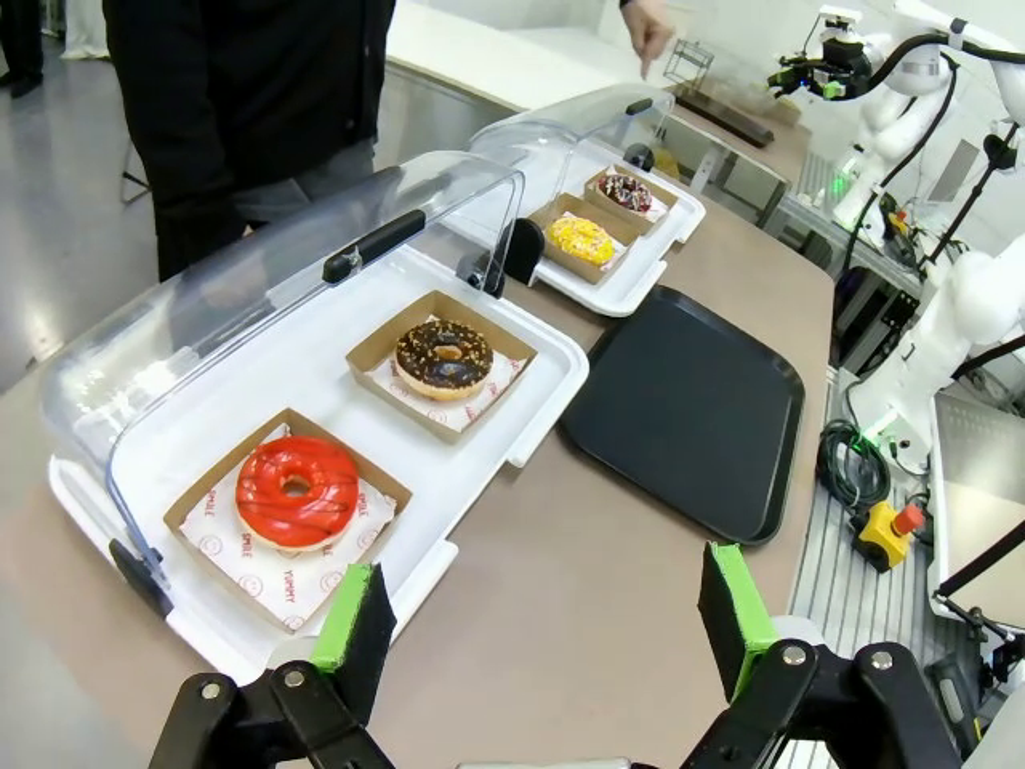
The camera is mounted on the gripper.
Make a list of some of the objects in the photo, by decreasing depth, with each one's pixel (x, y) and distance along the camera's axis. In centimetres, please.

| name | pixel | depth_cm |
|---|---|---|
| cardboard box | [783, 111] | 196.7 |
| black tray | [747, 128] | 160.3 |
| chocolate frosted donut | [625, 191] | 88.1 |
| cardboard box | [593, 194] | 86.9 |
| cardboard box | [619, 228] | 84.9 |
| yellow frosted donut | [580, 237] | 75.1 |
| white tray | [623, 290] | 74.4 |
| black tray | [676, 399] | 64.4 |
| chocolate frosted donut | [439, 359] | 54.9 |
| cardboard box | [365, 356] | 53.0 |
| white tray | [297, 362] | 52.5 |
| clear plastic lid | [455, 210] | 44.7 |
| red frosted donut | [298, 492] | 41.9 |

